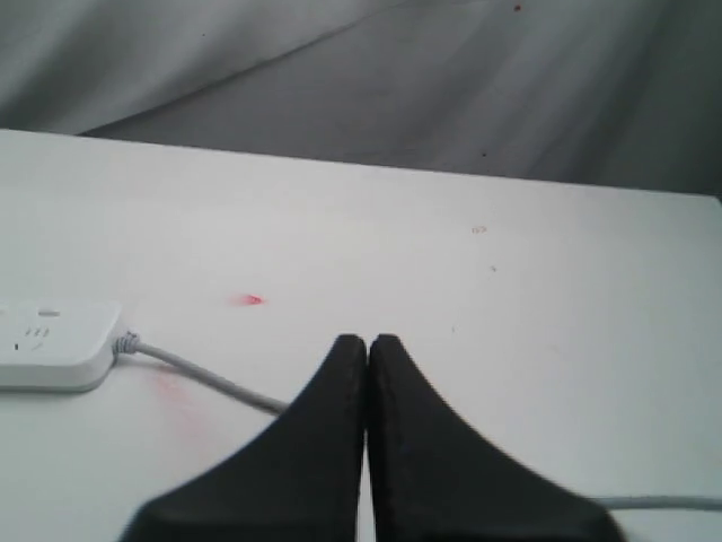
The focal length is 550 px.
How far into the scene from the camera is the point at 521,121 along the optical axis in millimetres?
904

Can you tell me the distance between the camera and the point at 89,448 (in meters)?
0.349

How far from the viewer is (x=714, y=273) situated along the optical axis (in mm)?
518

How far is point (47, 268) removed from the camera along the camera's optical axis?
0.491m

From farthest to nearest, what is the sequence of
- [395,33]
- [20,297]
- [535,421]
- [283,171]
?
1. [395,33]
2. [283,171]
3. [20,297]
4. [535,421]

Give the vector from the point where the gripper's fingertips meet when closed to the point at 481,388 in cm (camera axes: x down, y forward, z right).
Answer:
(6.8, 27.8, 8.5)

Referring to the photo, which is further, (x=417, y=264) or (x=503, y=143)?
(x=503, y=143)

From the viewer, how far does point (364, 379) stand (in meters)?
0.098

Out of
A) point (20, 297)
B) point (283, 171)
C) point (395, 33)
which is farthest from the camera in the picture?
point (395, 33)

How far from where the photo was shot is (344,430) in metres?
0.077

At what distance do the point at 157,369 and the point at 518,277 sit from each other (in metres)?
0.313

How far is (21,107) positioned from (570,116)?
81.2 centimetres

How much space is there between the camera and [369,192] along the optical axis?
2.048 feet

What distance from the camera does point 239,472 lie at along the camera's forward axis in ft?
0.211

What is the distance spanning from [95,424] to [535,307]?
0.343 meters

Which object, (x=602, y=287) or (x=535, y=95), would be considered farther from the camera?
(x=535, y=95)

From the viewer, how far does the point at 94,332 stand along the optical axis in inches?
15.55

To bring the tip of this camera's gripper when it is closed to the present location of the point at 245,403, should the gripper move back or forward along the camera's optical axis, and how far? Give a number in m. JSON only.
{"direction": "forward", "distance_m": 0.260}

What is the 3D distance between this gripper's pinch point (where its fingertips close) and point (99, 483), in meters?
0.281

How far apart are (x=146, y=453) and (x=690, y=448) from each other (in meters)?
0.347

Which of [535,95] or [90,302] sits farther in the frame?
[535,95]

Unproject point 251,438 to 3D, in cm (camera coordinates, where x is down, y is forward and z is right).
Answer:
(12.3, 35.8, -6.9)

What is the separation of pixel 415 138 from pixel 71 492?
0.709 m

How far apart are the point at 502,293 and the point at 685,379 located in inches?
5.80

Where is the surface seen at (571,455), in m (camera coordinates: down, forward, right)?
(0.133, 0.357, 0.135)

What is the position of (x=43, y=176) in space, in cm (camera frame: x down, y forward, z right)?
(-7.9, 63.0, -35.5)

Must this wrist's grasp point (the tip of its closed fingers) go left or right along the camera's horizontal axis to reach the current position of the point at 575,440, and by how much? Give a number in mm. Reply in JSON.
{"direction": "right", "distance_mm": 139}
